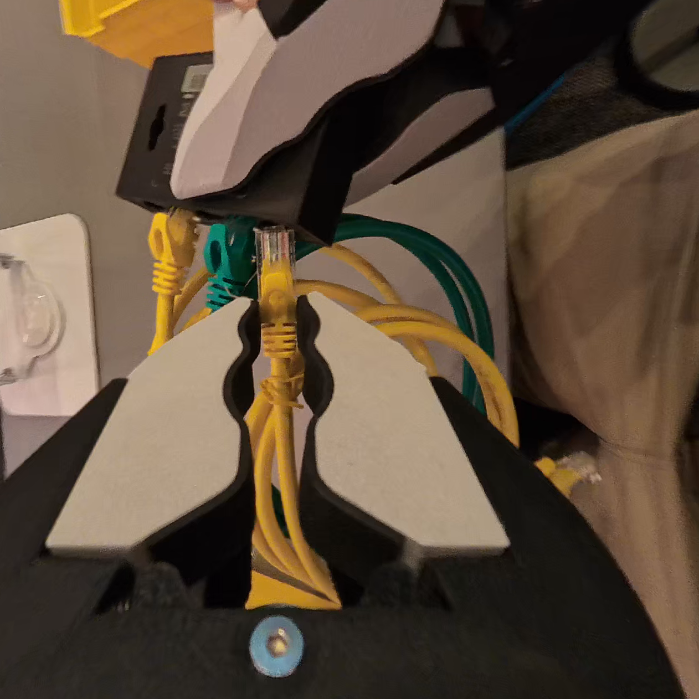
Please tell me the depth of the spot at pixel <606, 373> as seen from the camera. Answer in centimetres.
Approximately 34.3 cm

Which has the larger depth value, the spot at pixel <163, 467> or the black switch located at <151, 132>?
The black switch located at <151, 132>

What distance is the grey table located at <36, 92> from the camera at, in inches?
Approximately 17.9 in

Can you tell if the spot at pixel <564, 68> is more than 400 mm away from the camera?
No

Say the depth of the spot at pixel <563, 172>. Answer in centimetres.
Approximately 37.0 cm

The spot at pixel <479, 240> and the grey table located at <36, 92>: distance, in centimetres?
Approximately 51.2 cm

